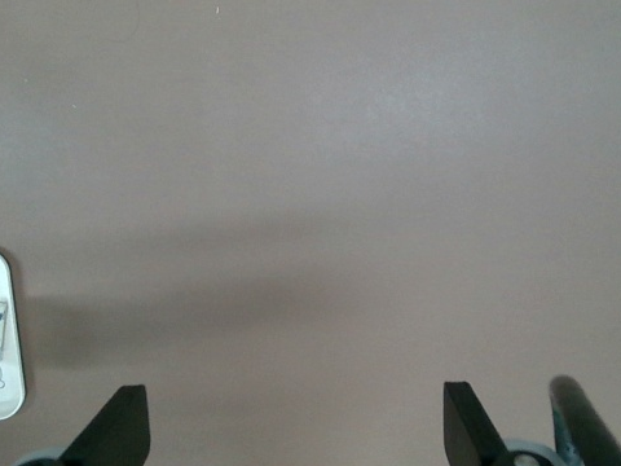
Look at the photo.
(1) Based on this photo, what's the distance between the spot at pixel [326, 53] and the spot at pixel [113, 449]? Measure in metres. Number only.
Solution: 0.518
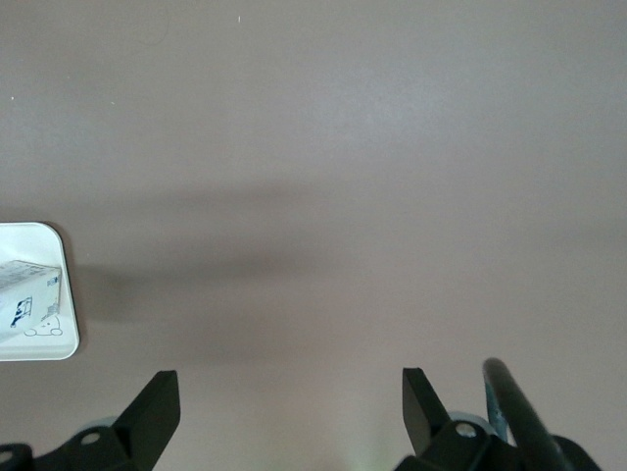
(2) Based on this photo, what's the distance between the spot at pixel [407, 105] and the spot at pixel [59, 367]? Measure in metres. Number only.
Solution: 0.671
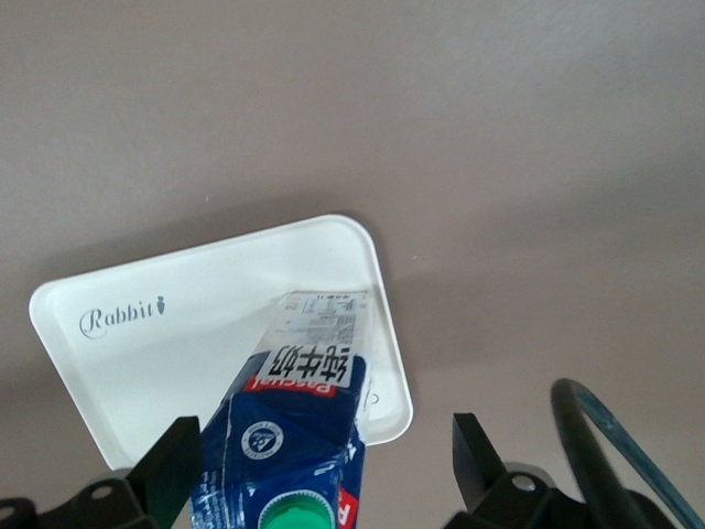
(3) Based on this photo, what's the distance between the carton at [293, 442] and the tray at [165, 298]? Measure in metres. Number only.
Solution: 0.257
